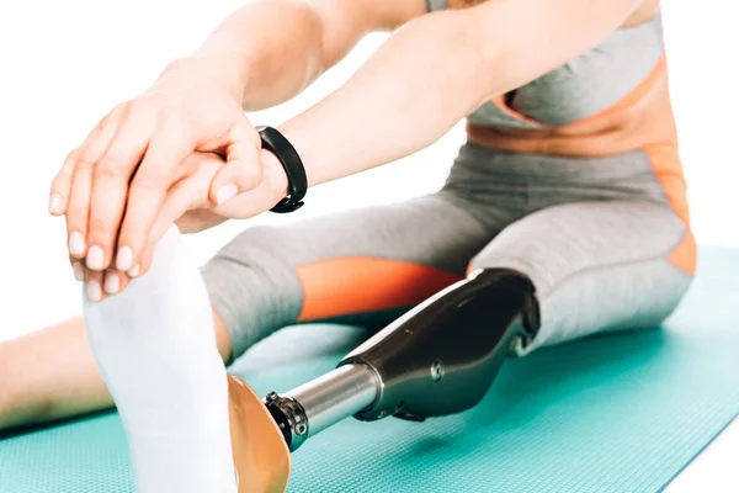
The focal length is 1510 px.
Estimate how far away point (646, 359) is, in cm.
167.9
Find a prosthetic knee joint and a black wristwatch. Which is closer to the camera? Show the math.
Prosthetic knee joint: at (420, 360), depth ≈ 133.3 cm
Black wristwatch: at (288, 167), depth ≈ 115.4 cm
Compare the depths: 115.4 < 133.3
Closer to the camera: black wristwatch
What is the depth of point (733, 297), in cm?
194.0
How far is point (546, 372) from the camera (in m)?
1.635
